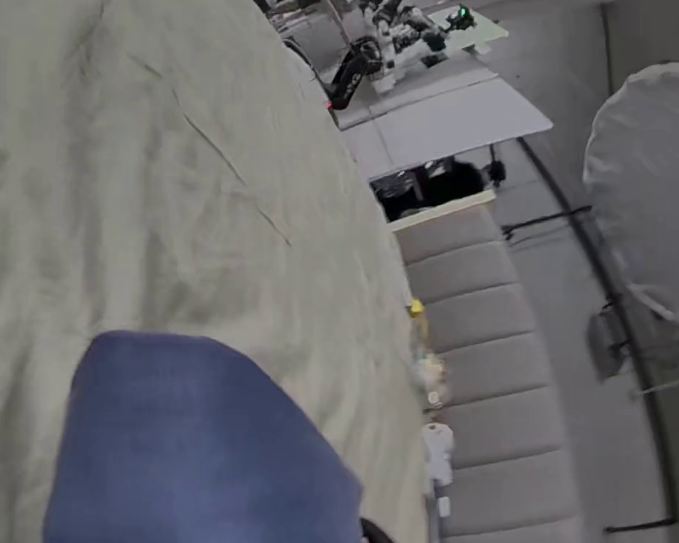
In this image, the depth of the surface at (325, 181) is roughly 0.607 m.
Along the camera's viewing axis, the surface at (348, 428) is 0.336 m out.
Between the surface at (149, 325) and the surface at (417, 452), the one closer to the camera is the surface at (149, 325).
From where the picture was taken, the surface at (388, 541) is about 0.213 m away.
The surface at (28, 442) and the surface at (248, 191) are 0.233 m apart.
